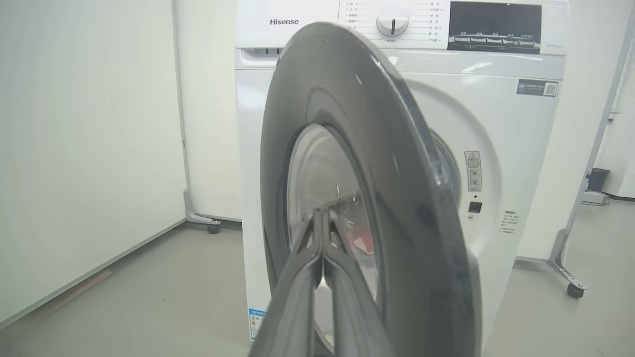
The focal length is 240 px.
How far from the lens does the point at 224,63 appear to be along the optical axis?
100.8 cm

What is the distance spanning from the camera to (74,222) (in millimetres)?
741

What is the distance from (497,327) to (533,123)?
2.265 ft

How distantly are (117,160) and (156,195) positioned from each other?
236 mm

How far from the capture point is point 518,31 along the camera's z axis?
37.9 centimetres

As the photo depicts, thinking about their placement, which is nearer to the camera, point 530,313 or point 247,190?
point 247,190

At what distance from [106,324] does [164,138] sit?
72.3 centimetres

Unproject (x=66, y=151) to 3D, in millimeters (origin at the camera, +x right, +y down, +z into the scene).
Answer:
(-758, -121, 691)

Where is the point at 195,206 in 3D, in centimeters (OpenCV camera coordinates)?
(-63.4, 7.5, 124.6)

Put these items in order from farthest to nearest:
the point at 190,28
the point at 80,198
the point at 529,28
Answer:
the point at 190,28 → the point at 80,198 → the point at 529,28

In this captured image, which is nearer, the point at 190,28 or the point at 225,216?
the point at 190,28

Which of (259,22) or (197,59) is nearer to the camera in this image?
(259,22)

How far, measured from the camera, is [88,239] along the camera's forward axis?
79.1cm

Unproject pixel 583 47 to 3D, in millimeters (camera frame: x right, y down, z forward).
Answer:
(925, -506, 787)

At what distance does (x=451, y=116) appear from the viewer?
42.4cm

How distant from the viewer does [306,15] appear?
1.401 ft

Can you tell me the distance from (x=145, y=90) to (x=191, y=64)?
0.759ft

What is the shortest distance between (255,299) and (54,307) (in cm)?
69.9

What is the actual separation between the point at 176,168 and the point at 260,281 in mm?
840

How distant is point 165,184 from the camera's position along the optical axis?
1.095m

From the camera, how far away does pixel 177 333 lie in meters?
0.674

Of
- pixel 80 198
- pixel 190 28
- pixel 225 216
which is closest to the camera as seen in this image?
pixel 80 198

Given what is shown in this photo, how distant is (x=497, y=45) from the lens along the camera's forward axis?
387 mm
